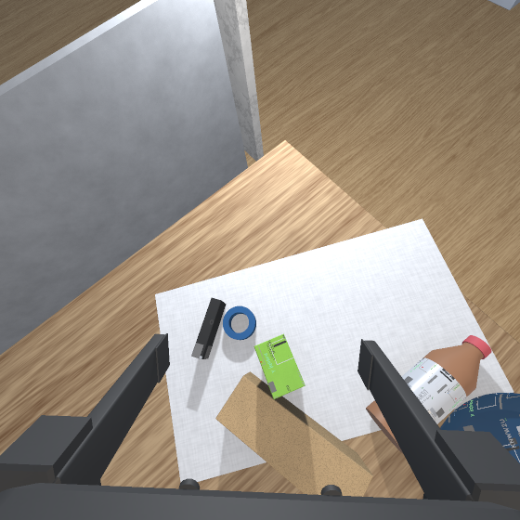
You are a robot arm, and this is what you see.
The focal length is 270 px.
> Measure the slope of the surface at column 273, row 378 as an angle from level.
about 0 deg
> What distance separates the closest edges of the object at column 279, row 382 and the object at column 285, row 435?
about 6 mm
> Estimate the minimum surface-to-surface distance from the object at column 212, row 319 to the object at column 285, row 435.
about 66 mm
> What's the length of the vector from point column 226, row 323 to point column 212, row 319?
about 26 mm
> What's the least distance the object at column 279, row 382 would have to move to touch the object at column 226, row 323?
about 25 mm
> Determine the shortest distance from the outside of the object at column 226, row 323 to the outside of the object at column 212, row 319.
about 8 mm
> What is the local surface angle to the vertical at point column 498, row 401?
about 57 deg
